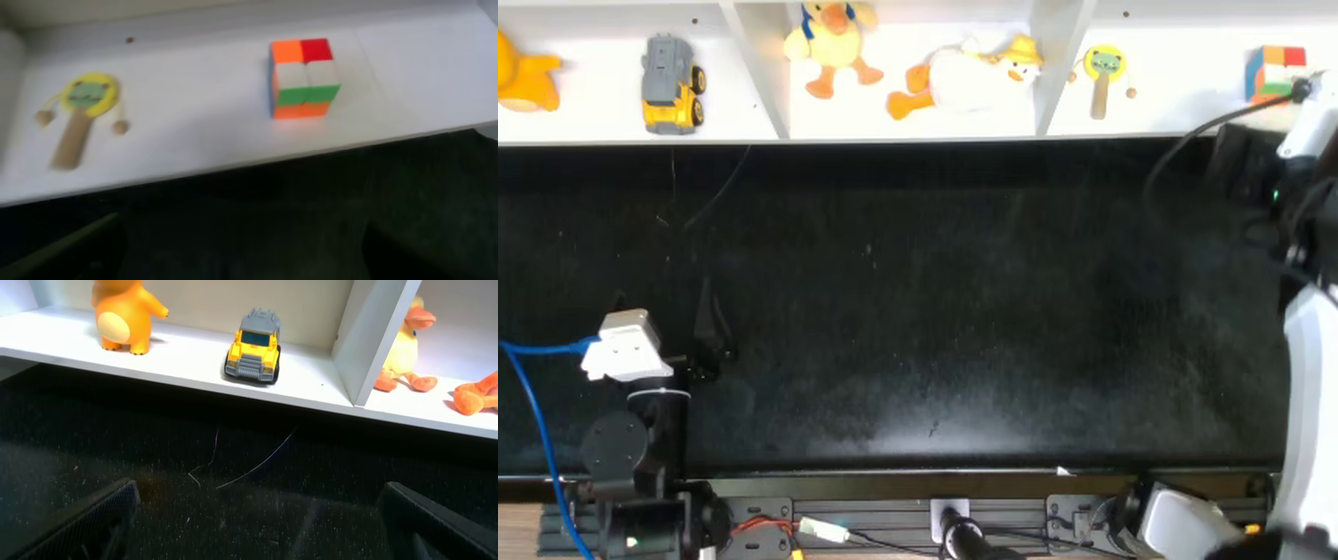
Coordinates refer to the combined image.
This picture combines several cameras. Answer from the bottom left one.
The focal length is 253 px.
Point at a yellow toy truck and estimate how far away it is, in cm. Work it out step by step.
Location: (253, 346)
Endpoints: (249, 379), (264, 311)
Apparent span = sqrt((264 - 249)^2 + (379 - 311)^2) = 70 px
Actual span: about 8.5 cm
Distance = focal length * actual span / apparent span = 253 * 8.5 / 70 = 30.7 cm
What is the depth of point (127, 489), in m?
0.094
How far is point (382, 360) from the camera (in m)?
0.266
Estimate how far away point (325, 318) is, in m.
0.418
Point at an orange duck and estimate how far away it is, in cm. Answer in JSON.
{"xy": [123, 312], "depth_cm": 29.5}
